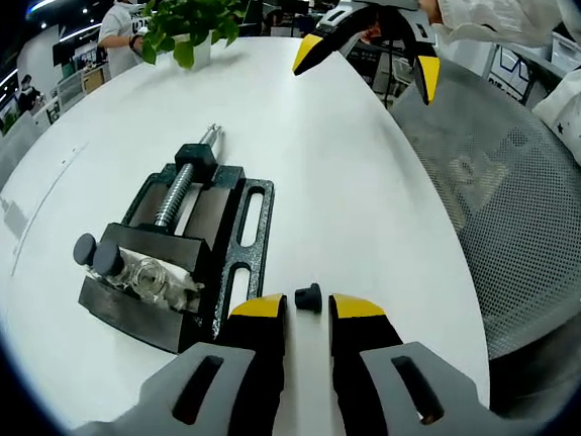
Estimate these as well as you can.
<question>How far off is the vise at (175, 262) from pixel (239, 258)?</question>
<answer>about 5.1 centimeters</answer>
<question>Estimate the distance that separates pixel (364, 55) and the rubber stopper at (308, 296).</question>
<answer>about 300.0 centimeters</answer>
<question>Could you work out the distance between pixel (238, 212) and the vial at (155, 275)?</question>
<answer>about 8.9 centimeters</answer>
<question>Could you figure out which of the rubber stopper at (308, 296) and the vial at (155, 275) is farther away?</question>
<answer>the rubber stopper</answer>
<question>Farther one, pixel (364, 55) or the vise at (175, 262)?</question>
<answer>pixel (364, 55)</answer>
